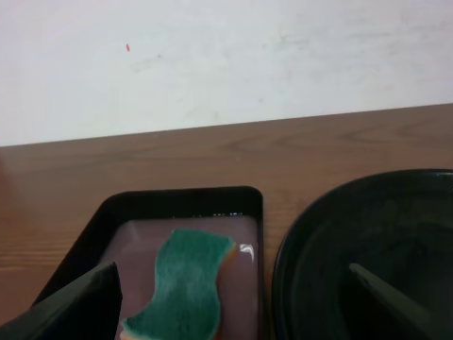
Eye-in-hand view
Are my finger tips less than 9 cm off from the green sponge?
No
